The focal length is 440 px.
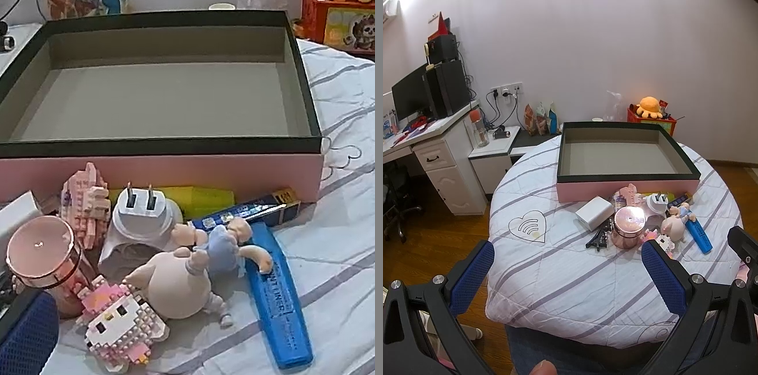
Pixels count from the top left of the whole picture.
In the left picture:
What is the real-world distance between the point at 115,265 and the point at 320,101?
260 millimetres

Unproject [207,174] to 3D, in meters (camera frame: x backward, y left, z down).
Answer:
(-0.311, -0.014, -0.009)

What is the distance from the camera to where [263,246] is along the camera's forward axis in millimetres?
278

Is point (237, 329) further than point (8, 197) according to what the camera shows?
No

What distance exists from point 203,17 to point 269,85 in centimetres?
11.1

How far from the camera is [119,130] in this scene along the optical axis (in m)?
0.401

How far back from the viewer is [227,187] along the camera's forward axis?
31.8cm

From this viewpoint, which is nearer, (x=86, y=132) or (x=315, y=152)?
(x=315, y=152)

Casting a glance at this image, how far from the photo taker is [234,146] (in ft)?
0.970

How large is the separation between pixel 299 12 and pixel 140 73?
3.173 ft

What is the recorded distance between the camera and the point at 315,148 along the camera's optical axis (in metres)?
0.291

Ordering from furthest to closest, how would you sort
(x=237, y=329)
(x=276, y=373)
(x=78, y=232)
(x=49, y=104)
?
(x=49, y=104), (x=78, y=232), (x=237, y=329), (x=276, y=373)

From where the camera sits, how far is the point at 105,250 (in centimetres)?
27.9

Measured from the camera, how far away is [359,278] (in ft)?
0.878

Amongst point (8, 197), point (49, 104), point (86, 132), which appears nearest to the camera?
point (8, 197)

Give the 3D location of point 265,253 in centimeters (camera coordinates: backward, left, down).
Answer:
(-26.2, -4.7, 4.0)

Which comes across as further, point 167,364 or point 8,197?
point 8,197

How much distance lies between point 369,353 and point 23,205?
248 millimetres

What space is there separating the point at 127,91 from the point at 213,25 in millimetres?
124

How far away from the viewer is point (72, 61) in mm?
506

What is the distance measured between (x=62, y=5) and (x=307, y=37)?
0.736 meters

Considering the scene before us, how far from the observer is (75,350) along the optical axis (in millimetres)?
249

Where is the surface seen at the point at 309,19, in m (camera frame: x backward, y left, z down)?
(-1.144, -0.337, -0.474)
